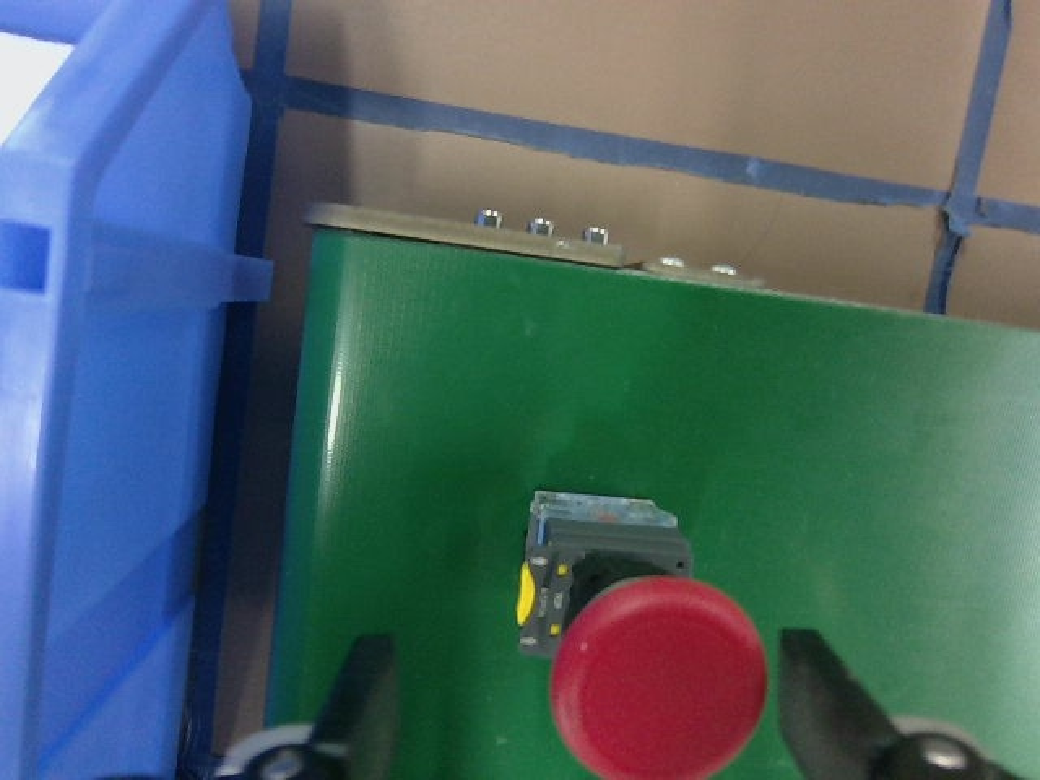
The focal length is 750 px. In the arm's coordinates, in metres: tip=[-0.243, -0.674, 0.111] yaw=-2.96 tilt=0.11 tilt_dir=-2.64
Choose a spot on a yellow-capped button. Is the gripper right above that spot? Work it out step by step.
Yellow-capped button: pixel (525, 602)
Where the gripper would land: (582, 663)
Offset right in the image ≈ -0.009 m
Offset up in the image ≈ 0.005 m
Image right, in the arm's axes = (cos(yaw), sin(yaw)) = (cos(-2.96), sin(-2.96)) = (-0.984, -0.181)
Image up, in the arm's axes = (-sin(yaw), cos(yaw)) = (0.181, -0.984)
Move = offset right * image right + offset up * image up = -0.009 * (-0.984, -0.181) + 0.005 * (0.181, -0.984) = (0.010, -0.003) m
Goal = tip + move = (-0.243, -0.674) + (0.010, -0.003) = (-0.233, -0.677) m
Distance to move = sqrt(0.010^2 + (-0.003)^2) = 0.010 m
Lined up (within 0.02 m)? 0.010 < 0.02, so yes
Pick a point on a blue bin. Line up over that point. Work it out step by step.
Blue bin: pixel (114, 658)
Where the gripper would land: (582, 663)
Offset right in the image ≈ -0.112 m
Offset up in the image ≈ -0.009 m
Image right, in the arm's axes = (cos(yaw), sin(yaw)) = (cos(-2.96), sin(-2.96)) = (-0.984, -0.181)
Image up, in the arm's axes = (-sin(yaw), cos(yaw)) = (0.181, -0.984)
Move = offset right * image right + offset up * image up = -0.112 * (-0.984, -0.181) + (-0.009) * (0.181, -0.984) = (0.109, 0.029) m
Goal = tip + move = (-0.243, -0.674) + (0.109, 0.029) = (-0.134, -0.645) m
Distance to move = sqrt(0.109^2 + 0.029^2) = 0.113 m
Already lined up (within 0.02 m)? 0.113 >= 0.02, so no
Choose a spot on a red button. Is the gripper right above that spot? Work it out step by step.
Red button: pixel (658, 670)
Where the gripper would land: (582, 663)
Offset right in the image ≈ 0.011 m
Offset up in the image ≈ 0.007 m
Image right, in the arm's axes = (cos(yaw), sin(yaw)) = (cos(-2.96), sin(-2.96)) = (-0.984, -0.181)
Image up, in the arm's axes = (-sin(yaw), cos(yaw)) = (0.181, -0.984)
Move = offset right * image right + offset up * image up = 0.011 * (-0.984, -0.181) + 0.007 * (0.181, -0.984) = (-0.010, -0.009) m
Goal = tip + move = (-0.243, -0.674) + (-0.010, -0.009) = (-0.253, -0.683) m
Distance to move = sqrt((-0.010)^2 + (-0.009)^2) = 0.013 m
Lined up (within 0.02 m)? 0.013 < 0.02, so yes
